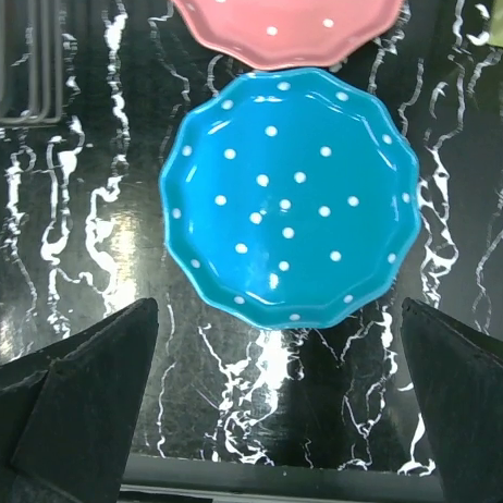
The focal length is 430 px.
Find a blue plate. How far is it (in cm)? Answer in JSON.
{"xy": [289, 182], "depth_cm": 33.4}
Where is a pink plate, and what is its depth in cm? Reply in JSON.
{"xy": [271, 26], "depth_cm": 32.4}
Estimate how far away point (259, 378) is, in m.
0.363
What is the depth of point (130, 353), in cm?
12.2
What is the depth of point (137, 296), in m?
0.360
